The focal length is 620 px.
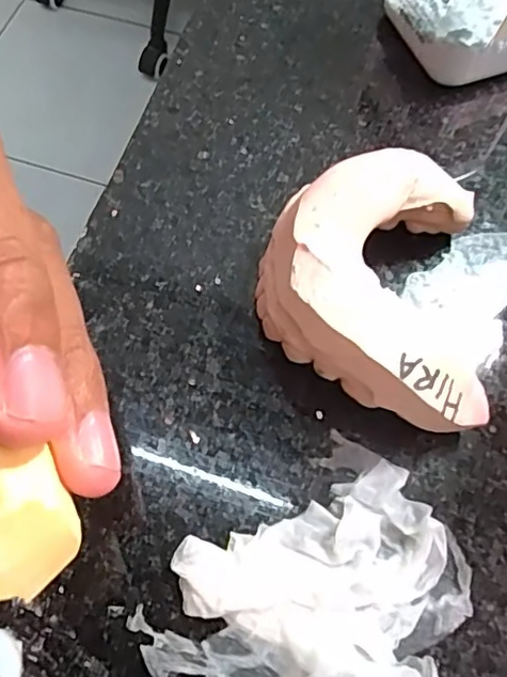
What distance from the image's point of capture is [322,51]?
0.186 metres

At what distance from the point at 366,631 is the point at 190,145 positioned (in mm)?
124

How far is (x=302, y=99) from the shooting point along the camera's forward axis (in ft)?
0.579

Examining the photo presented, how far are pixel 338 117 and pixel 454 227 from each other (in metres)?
0.047

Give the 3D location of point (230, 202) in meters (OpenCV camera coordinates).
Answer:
(-0.007, -0.036, 0.161)

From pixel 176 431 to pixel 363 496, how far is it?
1.62 inches

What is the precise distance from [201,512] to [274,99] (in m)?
0.115

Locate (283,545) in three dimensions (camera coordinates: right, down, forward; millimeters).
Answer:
(5, 41, 127)

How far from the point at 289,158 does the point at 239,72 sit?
35 millimetres

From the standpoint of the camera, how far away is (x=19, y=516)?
0.085 meters

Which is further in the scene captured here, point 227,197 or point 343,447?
point 227,197

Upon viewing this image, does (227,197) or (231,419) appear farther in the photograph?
(227,197)

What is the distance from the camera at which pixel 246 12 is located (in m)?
0.189

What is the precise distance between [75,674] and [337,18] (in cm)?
18.8

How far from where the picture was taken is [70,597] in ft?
0.395

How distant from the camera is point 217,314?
0.148 m

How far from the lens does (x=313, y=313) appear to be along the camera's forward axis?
12.5 centimetres

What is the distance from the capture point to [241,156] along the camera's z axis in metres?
0.167

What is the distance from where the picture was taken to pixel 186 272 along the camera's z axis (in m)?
0.151

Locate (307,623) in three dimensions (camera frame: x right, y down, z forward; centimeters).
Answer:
(0.9, 5.4, 12.1)
